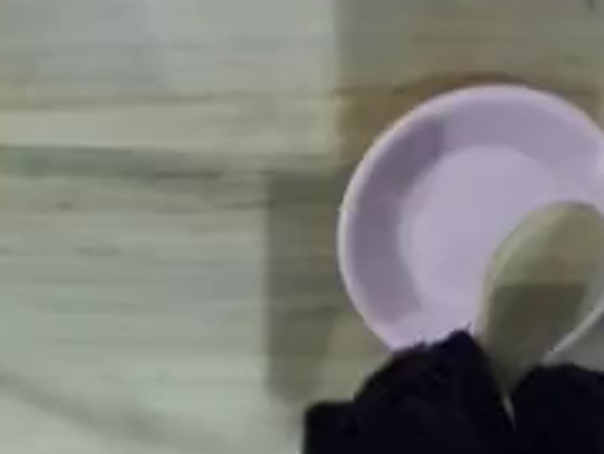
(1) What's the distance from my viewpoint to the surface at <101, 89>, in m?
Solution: Looks like 0.24m.
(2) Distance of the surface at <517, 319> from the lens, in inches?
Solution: Roughly 10in from the viewpoint.
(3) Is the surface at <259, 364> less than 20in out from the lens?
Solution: Yes
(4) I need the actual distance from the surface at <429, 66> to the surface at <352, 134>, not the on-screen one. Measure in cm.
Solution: It's about 3cm.
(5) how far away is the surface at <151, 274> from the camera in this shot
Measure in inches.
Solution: 10in from the camera.
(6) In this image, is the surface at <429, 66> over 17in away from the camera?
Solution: No
